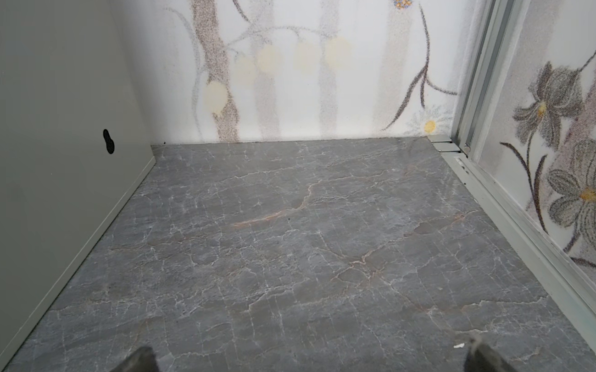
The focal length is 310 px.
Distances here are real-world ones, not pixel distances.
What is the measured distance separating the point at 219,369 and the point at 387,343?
0.386 ft

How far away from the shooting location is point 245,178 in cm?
39.0

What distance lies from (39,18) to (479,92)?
1.680 ft

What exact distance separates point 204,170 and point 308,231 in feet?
0.572

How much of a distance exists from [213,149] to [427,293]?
1.092 ft

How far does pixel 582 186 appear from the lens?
31.4 centimetres

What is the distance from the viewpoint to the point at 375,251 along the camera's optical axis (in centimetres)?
28.8

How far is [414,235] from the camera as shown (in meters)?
0.304

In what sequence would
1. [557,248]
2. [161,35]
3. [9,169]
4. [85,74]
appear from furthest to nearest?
[161,35] > [557,248] > [85,74] > [9,169]

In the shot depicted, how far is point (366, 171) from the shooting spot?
0.397m

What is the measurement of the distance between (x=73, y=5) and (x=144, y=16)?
0.159m

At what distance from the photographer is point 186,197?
1.191ft

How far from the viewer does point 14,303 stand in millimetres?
223

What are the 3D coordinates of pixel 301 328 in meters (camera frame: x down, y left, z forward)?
(0.099, -0.004, 0.230)

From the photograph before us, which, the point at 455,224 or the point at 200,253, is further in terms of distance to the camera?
the point at 455,224

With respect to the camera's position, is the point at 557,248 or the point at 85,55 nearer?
the point at 85,55

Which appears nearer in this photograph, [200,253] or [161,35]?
[200,253]

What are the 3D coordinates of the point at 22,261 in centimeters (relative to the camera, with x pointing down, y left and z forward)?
(5.1, 19.5, 23.0)

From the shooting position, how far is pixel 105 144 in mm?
323

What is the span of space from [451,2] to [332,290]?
1.343ft

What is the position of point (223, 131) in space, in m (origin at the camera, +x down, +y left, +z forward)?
(-0.083, 0.118, 0.508)

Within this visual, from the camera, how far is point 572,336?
218 mm

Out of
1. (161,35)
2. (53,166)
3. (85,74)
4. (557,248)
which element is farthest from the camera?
(161,35)
